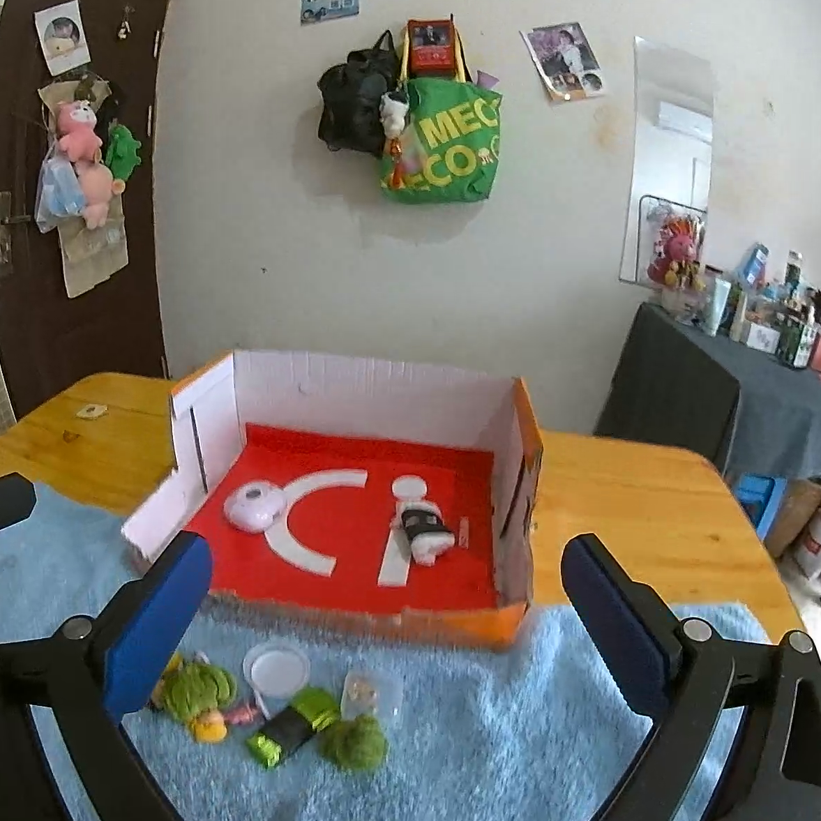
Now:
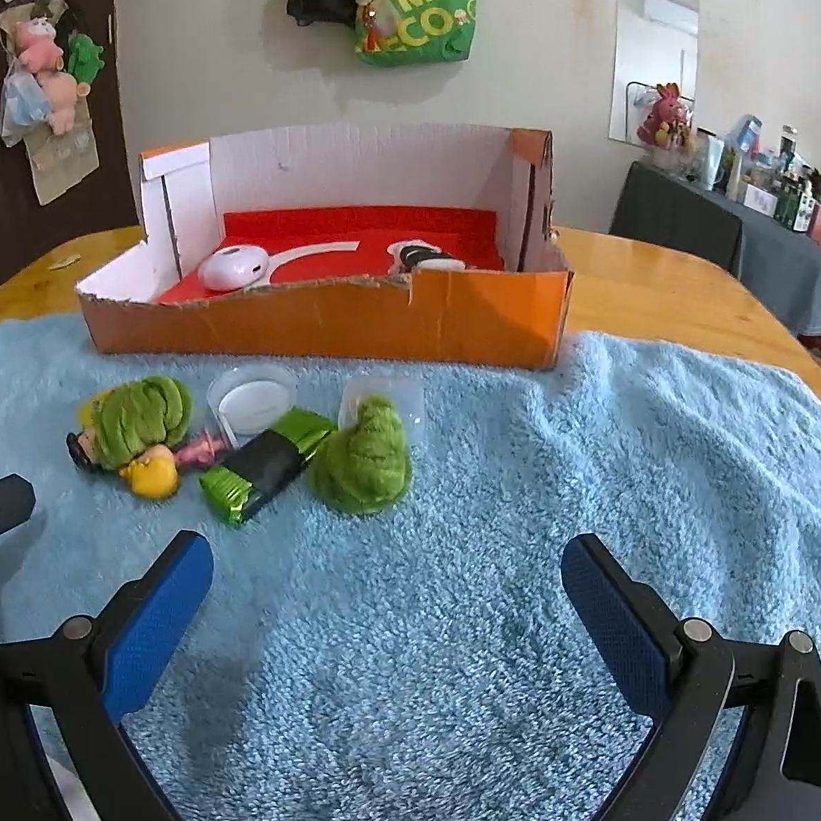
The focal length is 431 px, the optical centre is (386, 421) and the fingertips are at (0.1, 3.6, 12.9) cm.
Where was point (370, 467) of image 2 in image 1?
[360, 757]
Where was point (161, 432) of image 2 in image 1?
[214, 703]
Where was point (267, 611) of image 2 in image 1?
out of view
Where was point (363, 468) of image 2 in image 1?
[355, 757]
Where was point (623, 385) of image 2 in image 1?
[565, 662]
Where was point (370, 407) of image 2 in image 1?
[362, 721]
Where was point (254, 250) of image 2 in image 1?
[274, 495]
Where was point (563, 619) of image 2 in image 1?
out of view
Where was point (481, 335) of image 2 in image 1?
[454, 634]
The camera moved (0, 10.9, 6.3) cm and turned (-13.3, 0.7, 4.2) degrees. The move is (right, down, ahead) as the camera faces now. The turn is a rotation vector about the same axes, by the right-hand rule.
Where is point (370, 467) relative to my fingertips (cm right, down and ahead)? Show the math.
Match in image 1: (360, 757)
Lens distortion: too large to triangulate
Depth by eye ≈ 13.6 cm
Right of the camera = (x − centre x) × depth / focal length = (370 − 386) × 13.6 / 431 = -0.5 cm
Down from the camera = (y − centre y) × depth / focal length = (467 − 421) × 13.6 / 431 = 1.5 cm
Offset = (right, down, depth) − fingertips = (-0.5, 1.5, 13.6) − (0.1, 3.6, 12.9) = (-0.6, -2.1, 0.7) cm
Would closing now pinch that exact spot? no
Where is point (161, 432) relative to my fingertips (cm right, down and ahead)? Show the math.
Match in image 1: (214, 703)
Lens distortion: too large to triangulate
Depth by eye ≈ 15.1 cm
Right of the camera ≈ -8.7 cm
Down from the camera ≈ 0.4 cm
Offset = (right, down, depth) − fingertips = (-8.7, 0.4, 15.1) − (0.1, 3.6, 12.9) = (-8.8, -3.2, 2.2) cm
Would closing now pinch that exact spot? no
